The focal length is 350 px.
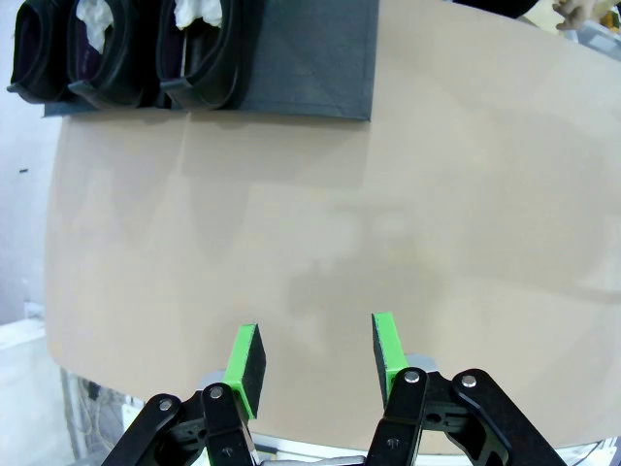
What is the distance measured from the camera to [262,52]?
1.062ft

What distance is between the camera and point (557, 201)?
365mm

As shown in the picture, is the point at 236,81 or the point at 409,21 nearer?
the point at 236,81

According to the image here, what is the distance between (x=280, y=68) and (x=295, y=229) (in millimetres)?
177

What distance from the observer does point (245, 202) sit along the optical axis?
15.90 inches

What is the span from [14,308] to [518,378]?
228.7cm

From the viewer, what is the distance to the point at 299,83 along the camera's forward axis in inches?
12.91

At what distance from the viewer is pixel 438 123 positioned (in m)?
0.379

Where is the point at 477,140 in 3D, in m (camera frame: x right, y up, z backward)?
(0.196, 0.116, -0.375)

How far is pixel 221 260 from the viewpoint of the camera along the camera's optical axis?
408mm

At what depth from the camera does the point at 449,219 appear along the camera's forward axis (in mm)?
380

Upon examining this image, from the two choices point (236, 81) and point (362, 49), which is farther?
point (236, 81)

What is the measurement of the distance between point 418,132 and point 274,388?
1.149ft

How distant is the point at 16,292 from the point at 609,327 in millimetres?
2386

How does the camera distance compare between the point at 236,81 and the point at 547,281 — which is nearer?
the point at 236,81

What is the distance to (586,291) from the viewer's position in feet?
1.184

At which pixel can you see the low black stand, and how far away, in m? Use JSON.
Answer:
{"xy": [310, 57], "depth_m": 0.320}

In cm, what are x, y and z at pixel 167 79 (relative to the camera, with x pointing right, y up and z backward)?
(-12.6, 13.9, -26.9)
